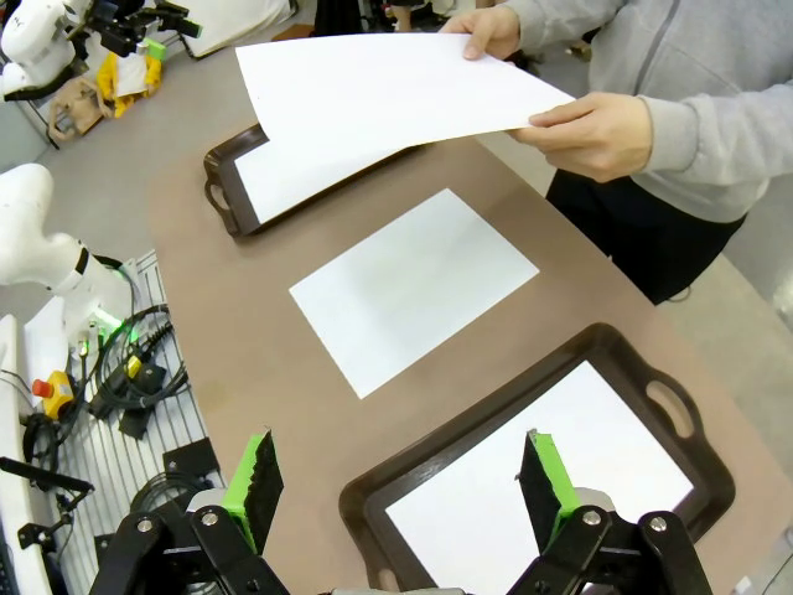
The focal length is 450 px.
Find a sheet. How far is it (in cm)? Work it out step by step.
Position in the image: (428, 273)
Edge pixels: (325, 344), (491, 228)
Size in the image = sqrt((491 - 325)^2 + (344 - 228)^2) = 203 px
Physical size: about 29.2 cm
Depth = focal length * physical size / size in the image = 450 * 29.2 / 203 = 64.7 cm
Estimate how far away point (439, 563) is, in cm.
43.6
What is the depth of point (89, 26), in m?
0.44
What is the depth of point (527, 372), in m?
0.53
